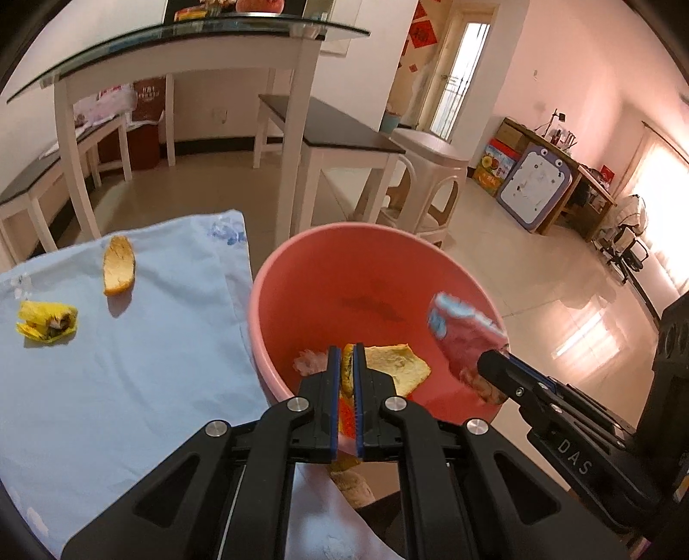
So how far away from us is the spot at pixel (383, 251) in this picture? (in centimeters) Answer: 28.8 cm.
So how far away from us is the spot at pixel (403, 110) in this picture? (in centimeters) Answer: 265.2 cm.
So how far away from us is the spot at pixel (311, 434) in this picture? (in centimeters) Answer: 6.8 cm.
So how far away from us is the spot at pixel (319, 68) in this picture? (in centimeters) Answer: 124.2 cm.
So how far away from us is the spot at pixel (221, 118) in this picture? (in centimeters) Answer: 130.4 cm.
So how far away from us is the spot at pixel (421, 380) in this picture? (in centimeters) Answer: 14.2 cm.
